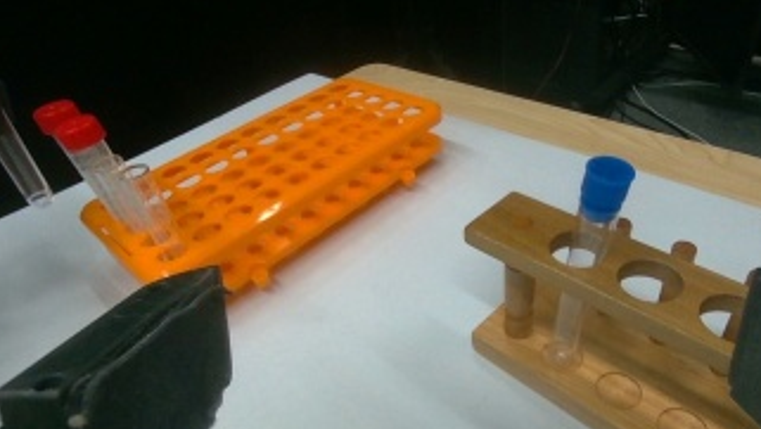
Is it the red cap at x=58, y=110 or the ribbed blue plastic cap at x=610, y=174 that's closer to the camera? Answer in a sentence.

Comparing how far the red cap at x=58, y=110 and the ribbed blue plastic cap at x=610, y=174 are from the camera, the nearer is the ribbed blue plastic cap.

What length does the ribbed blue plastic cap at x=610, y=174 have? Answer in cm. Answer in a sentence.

The physical length of the ribbed blue plastic cap at x=610, y=174 comes to roughly 2.1 cm.

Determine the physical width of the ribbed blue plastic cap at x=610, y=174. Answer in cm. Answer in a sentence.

The span of the ribbed blue plastic cap at x=610, y=174 from edge to edge is 1.4 cm.

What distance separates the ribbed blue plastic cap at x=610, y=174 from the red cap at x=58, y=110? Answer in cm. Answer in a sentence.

The straight-line distance between the ribbed blue plastic cap at x=610, y=174 and the red cap at x=58, y=110 is 28.5 cm.

